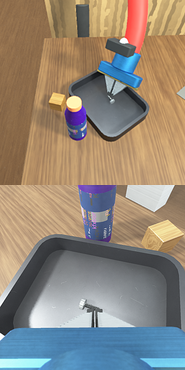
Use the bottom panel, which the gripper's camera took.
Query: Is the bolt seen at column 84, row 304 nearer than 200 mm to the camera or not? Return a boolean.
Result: true
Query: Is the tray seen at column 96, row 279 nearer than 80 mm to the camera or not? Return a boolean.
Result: false
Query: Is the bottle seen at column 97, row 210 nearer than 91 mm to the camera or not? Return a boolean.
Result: false
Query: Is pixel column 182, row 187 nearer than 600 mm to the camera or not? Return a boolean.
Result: false
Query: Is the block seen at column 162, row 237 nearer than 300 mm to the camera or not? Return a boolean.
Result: true
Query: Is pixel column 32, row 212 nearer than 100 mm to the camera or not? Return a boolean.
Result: false
